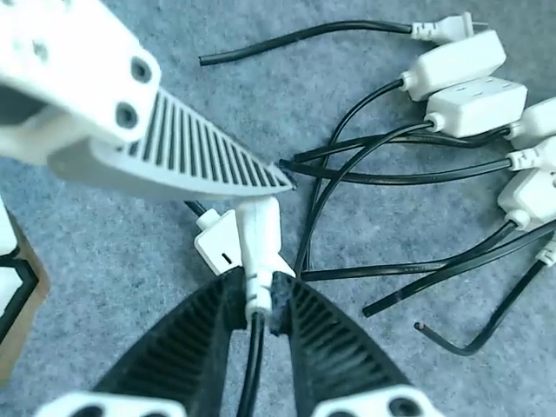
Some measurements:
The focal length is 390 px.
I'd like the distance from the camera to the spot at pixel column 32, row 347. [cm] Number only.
19
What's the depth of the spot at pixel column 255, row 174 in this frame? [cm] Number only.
12
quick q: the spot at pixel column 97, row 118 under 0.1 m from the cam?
Yes.
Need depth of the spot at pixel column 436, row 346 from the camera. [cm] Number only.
21
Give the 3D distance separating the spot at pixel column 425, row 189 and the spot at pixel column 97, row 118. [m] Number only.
0.20
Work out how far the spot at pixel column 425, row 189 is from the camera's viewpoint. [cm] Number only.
23
